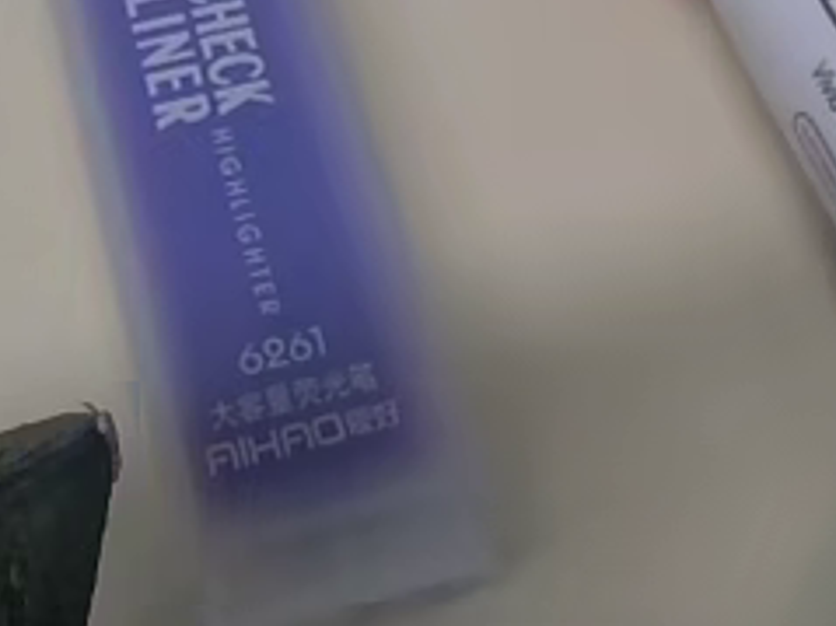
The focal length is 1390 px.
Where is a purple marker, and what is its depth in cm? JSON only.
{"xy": [239, 176], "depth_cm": 11.6}
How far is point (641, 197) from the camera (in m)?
0.136
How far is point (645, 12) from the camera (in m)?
0.144
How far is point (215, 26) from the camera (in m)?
0.122
